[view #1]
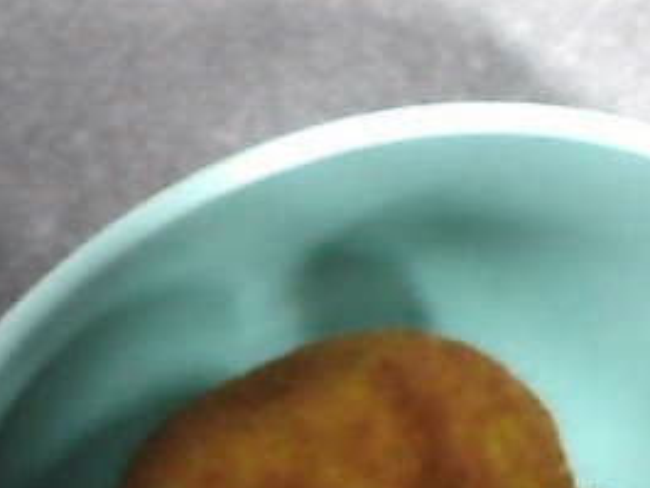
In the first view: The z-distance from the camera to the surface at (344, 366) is 10.9 centimetres.
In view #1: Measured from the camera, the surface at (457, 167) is 10.4 centimetres away.
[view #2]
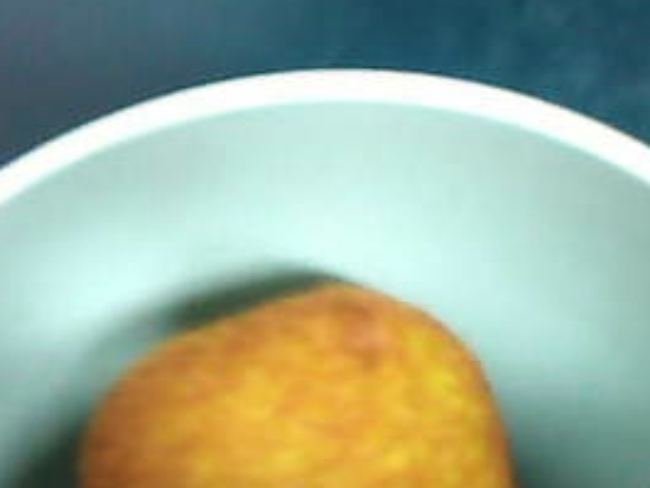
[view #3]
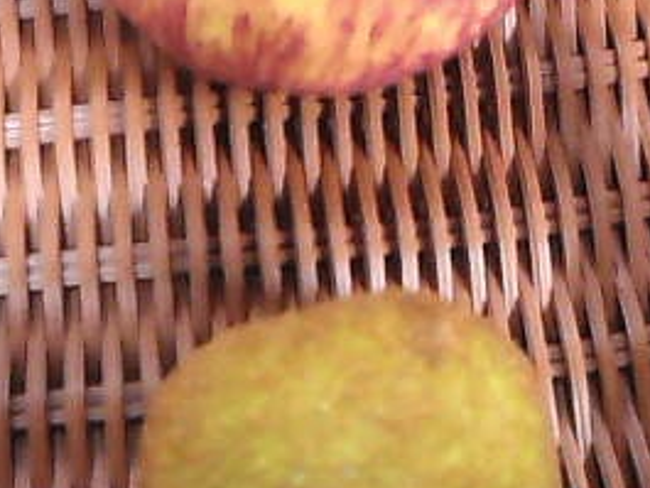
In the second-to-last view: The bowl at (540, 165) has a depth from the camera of 12.5 centimetres.
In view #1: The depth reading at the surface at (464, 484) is 10.1 centimetres.
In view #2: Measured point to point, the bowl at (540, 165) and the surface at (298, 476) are 4.4 centimetres apart.
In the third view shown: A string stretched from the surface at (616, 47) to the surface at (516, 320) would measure 4.9 centimetres.
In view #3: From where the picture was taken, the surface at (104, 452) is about 16.1 centimetres away.
